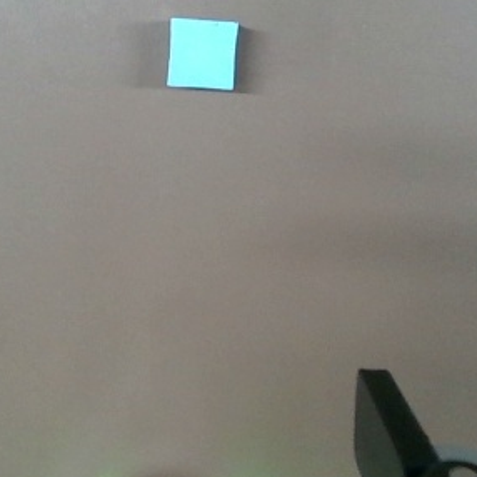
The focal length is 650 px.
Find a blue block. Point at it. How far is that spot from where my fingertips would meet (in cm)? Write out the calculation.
Where the fingertips would meet: at (166, 406), depth ≈ 16.4 cm
Blue block: at (204, 42), depth ≈ 56.3 cm
Forward = object depth - fingertip depth = 56.3 - 16.4 = 39.9 cm
Right of the fingertips ≈ 0.8 cm
Down from the fingertips ≈ -16.6 cm
Distance = √(forward² + right² + down²) = √(39.9² + 0.8² + (-16.6)²) = 43.2 cm
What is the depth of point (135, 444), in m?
0.705
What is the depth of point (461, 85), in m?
0.622
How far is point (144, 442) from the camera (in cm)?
70.4
